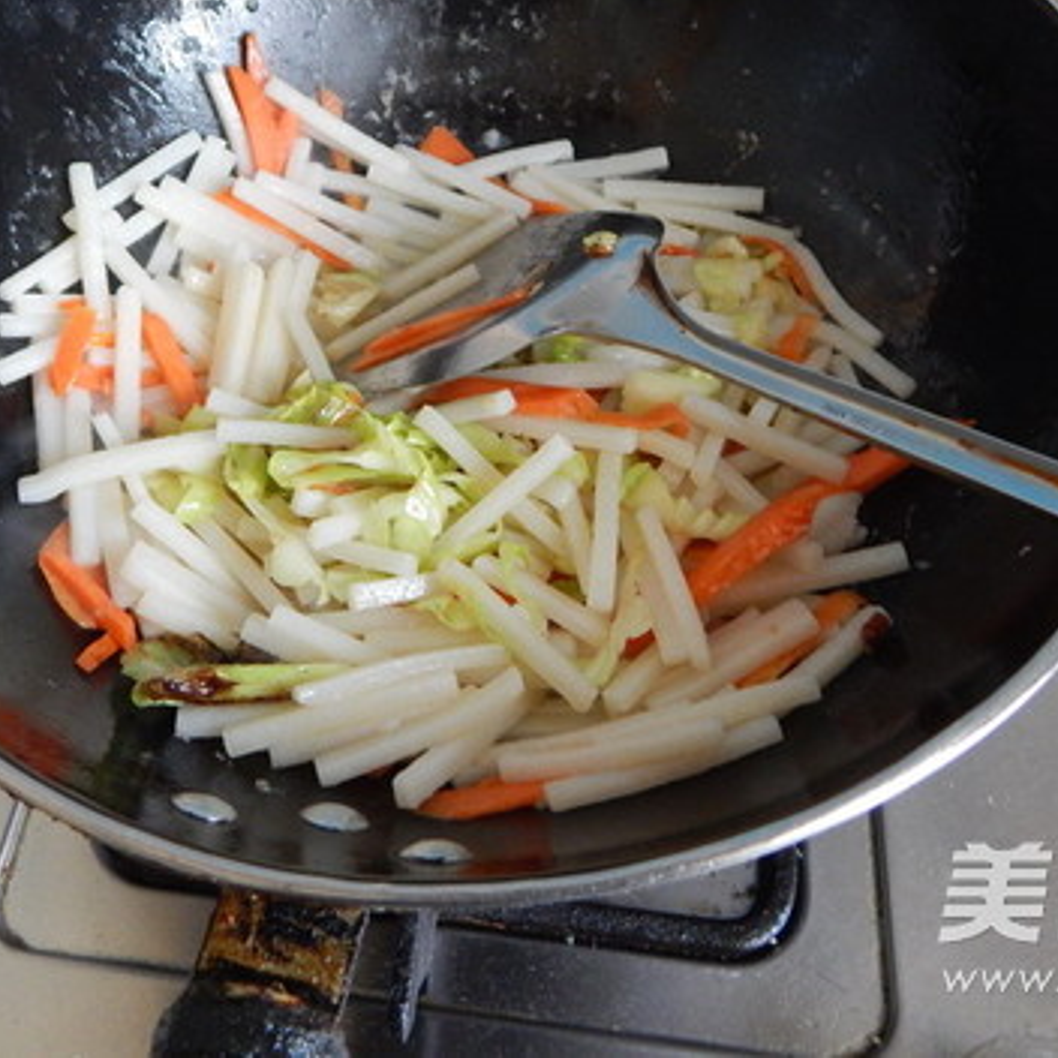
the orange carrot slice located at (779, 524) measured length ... 5.8 cm
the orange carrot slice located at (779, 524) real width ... 1.0 cm
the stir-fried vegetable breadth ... 22.9 cm
